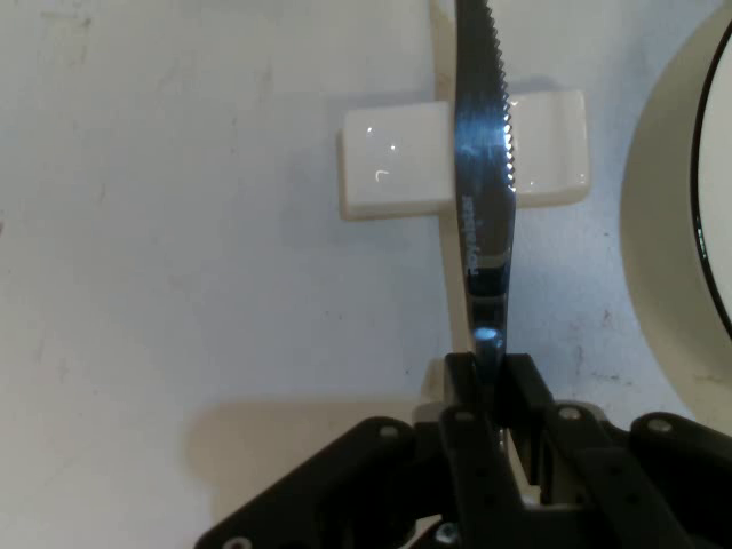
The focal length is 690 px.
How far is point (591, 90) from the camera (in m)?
0.22
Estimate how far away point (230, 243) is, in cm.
23.3
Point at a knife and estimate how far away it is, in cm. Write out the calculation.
Location: (484, 151)
Opposite edges: (455, 193), (515, 191)
Span in pixels = √((515 − 455)² + (193 − 191)²) = 60 px
Actual span ≈ 1.4 cm
Depth = focal length × actual span ÷ span in pixels = 690 × 1.4 ÷ 60 = 16.1 cm
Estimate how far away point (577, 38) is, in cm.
22.6
